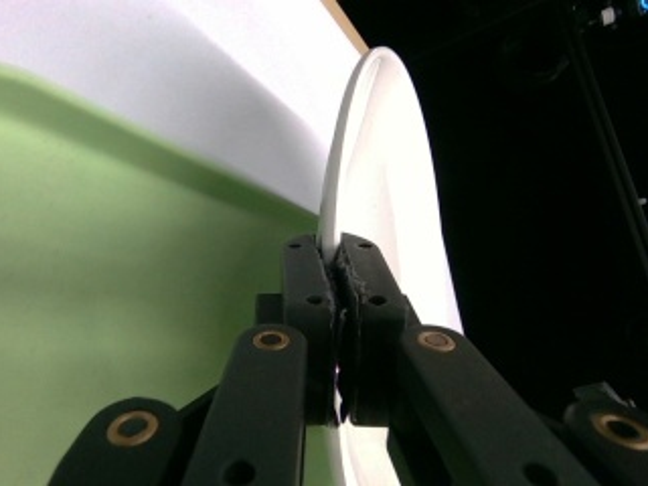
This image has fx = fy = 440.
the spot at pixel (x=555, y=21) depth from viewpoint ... 50.8 inches
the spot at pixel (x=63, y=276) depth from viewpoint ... 4.7 inches
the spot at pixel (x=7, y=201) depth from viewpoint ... 4.3 inches
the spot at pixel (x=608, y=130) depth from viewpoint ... 50.0 inches
